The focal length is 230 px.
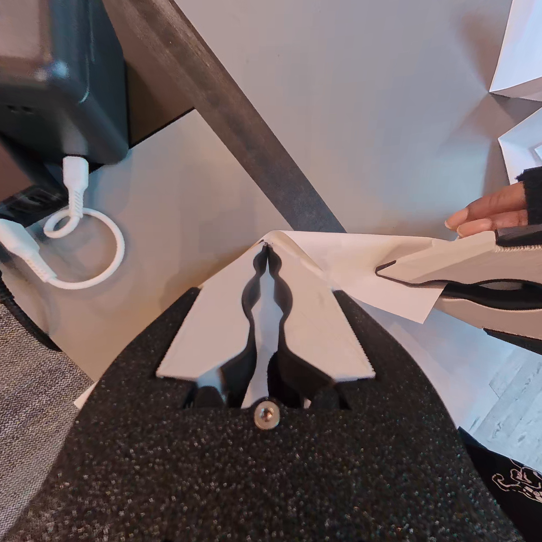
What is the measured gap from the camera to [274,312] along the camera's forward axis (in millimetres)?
153

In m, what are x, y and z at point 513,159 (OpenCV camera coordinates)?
(0.212, -0.097, 0.198)

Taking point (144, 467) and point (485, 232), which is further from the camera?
point (485, 232)

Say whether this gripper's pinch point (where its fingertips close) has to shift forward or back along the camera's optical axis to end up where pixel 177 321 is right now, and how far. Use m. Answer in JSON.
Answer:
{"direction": "back", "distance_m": 0.071}

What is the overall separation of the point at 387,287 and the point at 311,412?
5.09 inches

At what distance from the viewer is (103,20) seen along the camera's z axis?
0.356ft

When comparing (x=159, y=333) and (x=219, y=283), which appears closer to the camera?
(x=159, y=333)

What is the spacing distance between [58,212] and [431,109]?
279mm

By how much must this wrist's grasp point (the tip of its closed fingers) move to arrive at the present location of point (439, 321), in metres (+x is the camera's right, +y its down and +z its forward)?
(0.135, 0.055, 0.029)

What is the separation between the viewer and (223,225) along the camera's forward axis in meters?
0.148

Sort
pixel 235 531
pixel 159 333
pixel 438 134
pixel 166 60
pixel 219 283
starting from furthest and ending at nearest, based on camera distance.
pixel 438 134, pixel 166 60, pixel 219 283, pixel 159 333, pixel 235 531

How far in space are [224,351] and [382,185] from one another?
0.172 metres

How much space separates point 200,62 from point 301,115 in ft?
0.242

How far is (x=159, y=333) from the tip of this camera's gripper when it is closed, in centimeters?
9.2

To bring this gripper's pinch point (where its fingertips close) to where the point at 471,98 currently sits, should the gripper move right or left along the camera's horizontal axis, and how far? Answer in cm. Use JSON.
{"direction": "right", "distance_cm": 17.6}

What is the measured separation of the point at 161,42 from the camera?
0.474 ft

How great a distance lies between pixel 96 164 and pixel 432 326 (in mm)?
257

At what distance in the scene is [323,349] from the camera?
0.236 feet

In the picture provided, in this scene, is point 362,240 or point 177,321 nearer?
point 177,321

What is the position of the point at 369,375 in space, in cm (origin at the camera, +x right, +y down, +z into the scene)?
(2.8, 3.0, 6.5)

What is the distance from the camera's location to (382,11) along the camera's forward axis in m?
0.183

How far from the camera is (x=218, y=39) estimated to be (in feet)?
0.502

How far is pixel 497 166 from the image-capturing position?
7.97 inches

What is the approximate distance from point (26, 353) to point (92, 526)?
38.11 inches

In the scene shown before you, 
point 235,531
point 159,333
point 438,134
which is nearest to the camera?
point 235,531

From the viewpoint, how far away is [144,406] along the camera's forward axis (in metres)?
0.057

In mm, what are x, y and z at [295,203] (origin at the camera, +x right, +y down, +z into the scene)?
(17, -47, 160)
